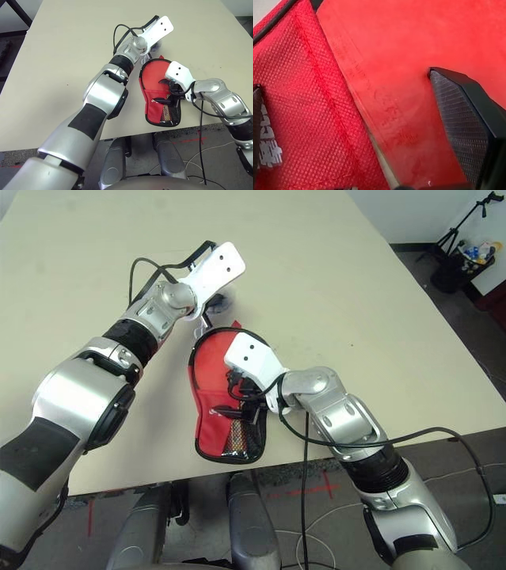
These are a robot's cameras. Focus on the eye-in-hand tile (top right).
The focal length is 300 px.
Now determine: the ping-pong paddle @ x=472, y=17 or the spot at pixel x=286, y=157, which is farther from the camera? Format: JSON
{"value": "ping-pong paddle @ x=472, y=17"}
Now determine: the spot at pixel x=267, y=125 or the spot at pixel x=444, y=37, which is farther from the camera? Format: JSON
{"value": "spot at pixel x=444, y=37"}
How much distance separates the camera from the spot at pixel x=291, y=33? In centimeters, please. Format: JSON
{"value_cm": 12.7}
